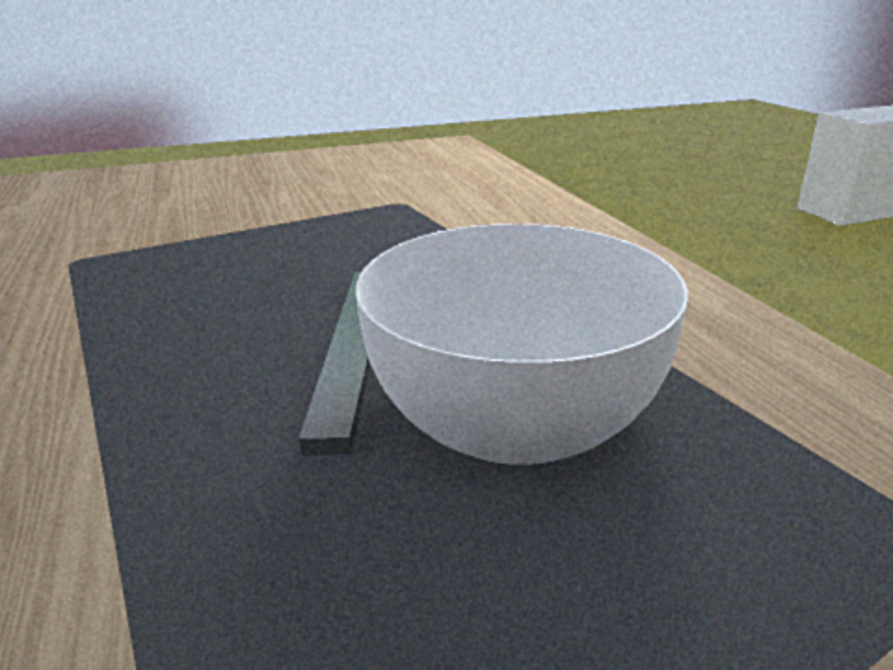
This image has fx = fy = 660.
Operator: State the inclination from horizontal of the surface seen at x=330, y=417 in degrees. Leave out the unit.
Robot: 0
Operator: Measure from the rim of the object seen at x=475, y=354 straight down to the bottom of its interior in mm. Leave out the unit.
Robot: 72
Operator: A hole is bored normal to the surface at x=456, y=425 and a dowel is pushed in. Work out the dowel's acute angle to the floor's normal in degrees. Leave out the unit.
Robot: 72
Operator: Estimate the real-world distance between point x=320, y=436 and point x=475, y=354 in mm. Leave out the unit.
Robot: 110
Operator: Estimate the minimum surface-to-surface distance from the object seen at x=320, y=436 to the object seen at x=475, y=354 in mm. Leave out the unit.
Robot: 21
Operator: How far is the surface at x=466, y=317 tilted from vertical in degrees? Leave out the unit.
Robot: 30
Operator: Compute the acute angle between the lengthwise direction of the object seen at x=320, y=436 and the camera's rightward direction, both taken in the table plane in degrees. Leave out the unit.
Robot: 89
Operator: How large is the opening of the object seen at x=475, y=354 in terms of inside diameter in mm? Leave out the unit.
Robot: 153
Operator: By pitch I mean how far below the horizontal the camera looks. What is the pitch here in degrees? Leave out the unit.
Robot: 29
